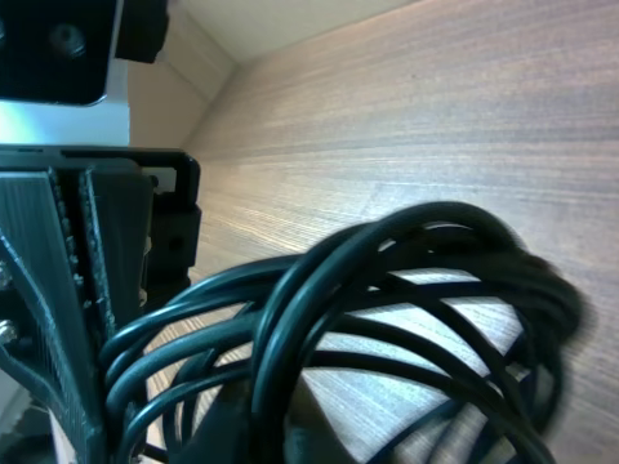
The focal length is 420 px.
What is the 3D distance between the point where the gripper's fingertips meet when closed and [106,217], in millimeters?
60

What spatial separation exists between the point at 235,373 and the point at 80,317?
3.8 cm

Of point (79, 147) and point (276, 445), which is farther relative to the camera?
point (79, 147)

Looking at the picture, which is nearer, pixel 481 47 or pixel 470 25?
pixel 481 47

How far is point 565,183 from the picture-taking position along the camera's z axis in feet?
1.004

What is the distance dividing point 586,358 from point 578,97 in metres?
0.202

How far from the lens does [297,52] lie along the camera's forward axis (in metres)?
0.756

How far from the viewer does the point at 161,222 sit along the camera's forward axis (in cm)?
16.3

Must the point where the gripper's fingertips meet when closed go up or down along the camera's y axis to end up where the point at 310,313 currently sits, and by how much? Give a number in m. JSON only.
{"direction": "up", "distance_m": 0.019}

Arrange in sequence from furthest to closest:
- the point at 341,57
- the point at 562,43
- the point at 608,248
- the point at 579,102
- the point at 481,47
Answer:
the point at 341,57, the point at 481,47, the point at 562,43, the point at 579,102, the point at 608,248

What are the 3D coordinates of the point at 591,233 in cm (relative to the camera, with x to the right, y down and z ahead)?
(17.5, 0.1, 27.8)

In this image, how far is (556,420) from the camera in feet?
0.782

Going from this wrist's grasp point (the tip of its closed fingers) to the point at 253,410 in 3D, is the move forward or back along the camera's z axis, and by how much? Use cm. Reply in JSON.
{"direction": "back", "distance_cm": 2.0}

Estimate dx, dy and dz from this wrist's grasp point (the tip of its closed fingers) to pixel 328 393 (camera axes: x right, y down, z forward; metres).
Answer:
(0.024, 0.095, 0.243)

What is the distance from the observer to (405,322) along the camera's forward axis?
0.328 meters

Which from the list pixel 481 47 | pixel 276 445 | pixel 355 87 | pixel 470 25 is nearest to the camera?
pixel 276 445

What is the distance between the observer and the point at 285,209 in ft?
1.695

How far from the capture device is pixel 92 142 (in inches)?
5.34

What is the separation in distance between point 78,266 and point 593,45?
409mm

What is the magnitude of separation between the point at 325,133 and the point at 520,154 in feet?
0.849

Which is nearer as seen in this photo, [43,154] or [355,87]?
[43,154]

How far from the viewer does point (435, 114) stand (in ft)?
1.411

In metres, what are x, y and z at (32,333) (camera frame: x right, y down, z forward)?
(-0.081, 0.030, 0.115)

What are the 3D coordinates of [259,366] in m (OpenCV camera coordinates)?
(-0.009, 0.025, 0.077)

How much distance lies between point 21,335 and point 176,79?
2.885ft

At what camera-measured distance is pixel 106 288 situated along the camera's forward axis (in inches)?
3.80

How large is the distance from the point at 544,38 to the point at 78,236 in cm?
42.9
